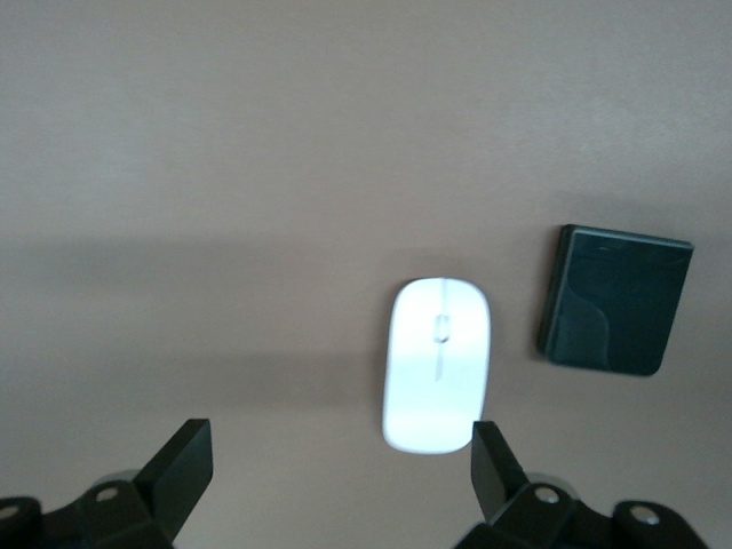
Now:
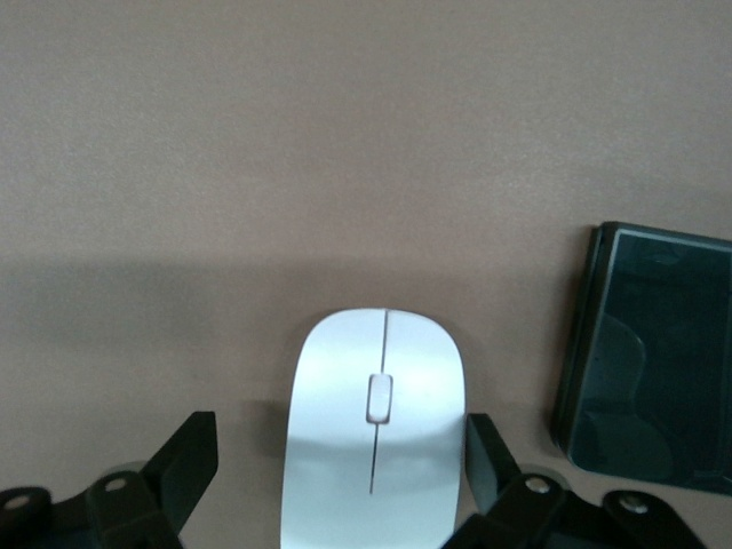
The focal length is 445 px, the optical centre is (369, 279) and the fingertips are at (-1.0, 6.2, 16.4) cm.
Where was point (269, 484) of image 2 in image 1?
[367, 390]
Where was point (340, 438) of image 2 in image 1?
[420, 351]
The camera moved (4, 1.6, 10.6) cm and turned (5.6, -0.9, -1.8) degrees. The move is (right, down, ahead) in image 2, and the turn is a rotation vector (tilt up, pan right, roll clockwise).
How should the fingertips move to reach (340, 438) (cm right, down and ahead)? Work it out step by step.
In image 1: (420, 351)
Lens distortion: small
With the camera's turn undone = (420, 351) rotated by (-5.6, 0.9, 1.8) degrees = (425, 398)
Disparity in x = 425 - 340 = 85 px
Pixels from centre = 425 - 369 = 56 px
Depth = (focal length * move right - pixels from centre * move ahead) / disparity = (445 * 4 - 56 * 10.6) / 85 = (1780 - 593.6) / 85 = 1186.4 / 85 = 14.0 cm
Right of the camera = (x - centre x) * depth / focal length = (340 - 369) * 14.0 / 445 = -0.9 cm
Down from the camera = (y - centre y) * depth / focal length = (438 - 279) * 14.0 / 445 = 5.0 cm
Offset = (right, down, depth) - fingertips = (-0.9, 5.0, 14.0) - (-1.0, 6.2, 16.4) = (0.1, -1.2, -2.4) cm
If I closed now, would that point be between the fingertips? maybe
